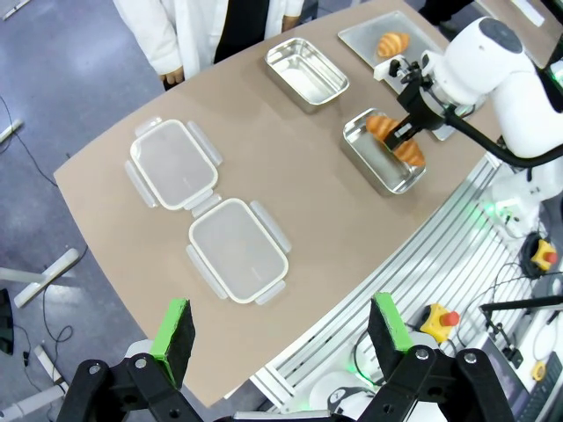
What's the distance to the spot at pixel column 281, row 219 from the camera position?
The depth is 631mm.

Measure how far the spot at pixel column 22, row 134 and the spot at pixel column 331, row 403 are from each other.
Best guess: 2044mm.

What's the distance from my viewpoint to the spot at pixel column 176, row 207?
600mm or so.

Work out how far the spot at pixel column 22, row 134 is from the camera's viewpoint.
Roughly 1411mm.

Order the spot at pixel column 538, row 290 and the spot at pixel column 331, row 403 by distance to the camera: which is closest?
The closer one is the spot at pixel column 331, row 403.

